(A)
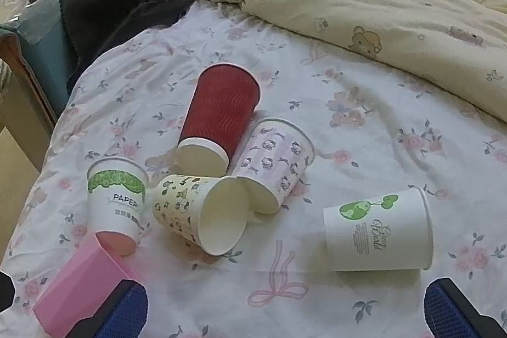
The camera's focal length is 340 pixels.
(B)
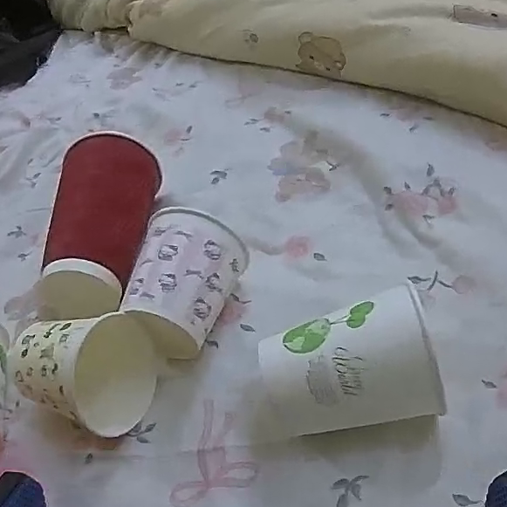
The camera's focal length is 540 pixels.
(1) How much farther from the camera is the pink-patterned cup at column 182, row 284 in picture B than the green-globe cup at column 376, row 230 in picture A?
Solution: 0.059 m.
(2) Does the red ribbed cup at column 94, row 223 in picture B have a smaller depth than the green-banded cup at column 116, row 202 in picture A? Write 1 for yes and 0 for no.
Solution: 0
